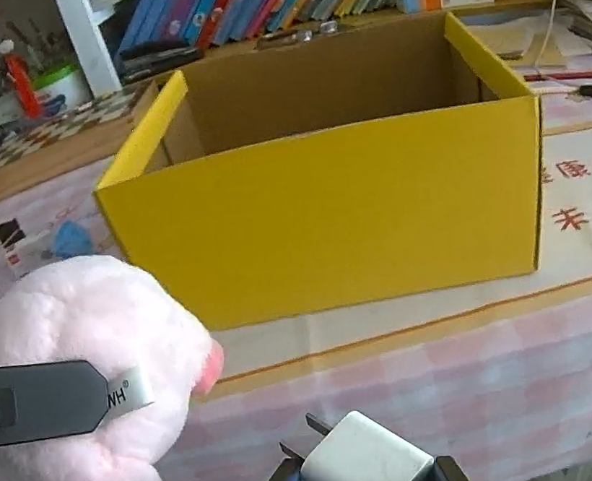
Prompt: Let me know the depth of the spot at (x=138, y=474).
Response: About 0.126 meters.

Prompt: Need depth of the spot at (x=72, y=378) from the camera.
Response: Close to 0.119 meters.

Prompt: Find the depth of the spot at (x=253, y=232).
Response: I'd estimate 0.294 meters.

Prompt: For this image, determine the depth of the spot at (x=141, y=202).
Response: The spot at (x=141, y=202) sits about 0.283 meters away.

Prompt: Estimate, in the real 3D scene, the distance from the spot at (x=253, y=232) to the spot at (x=198, y=461).
Response: Straight line: 0.139 meters.

Prompt: The spot at (x=455, y=231) and the spot at (x=209, y=347): which of them is farther from the lens?
Response: The spot at (x=455, y=231), by depth.

Prompt: From the camera, how far is the spot at (x=198, y=461)?
Response: Somewhere near 0.300 meters.

